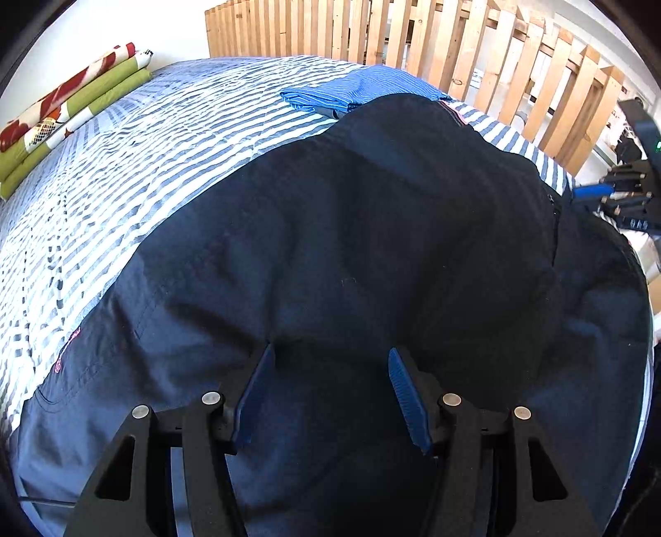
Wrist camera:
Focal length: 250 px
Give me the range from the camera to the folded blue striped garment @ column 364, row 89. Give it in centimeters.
Maybe 28.2 centimeters.
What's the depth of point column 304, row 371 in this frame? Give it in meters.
The camera is 0.111 meters from point column 304, row 371.
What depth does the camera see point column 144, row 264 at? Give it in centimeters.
Its depth is about 12.6 centimeters.
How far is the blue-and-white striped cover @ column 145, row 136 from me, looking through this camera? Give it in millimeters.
243 millimeters from the camera.
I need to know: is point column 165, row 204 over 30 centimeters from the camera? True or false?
False
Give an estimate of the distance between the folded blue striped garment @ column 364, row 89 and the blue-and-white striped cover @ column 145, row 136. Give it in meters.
They're about 0.319 meters apart.
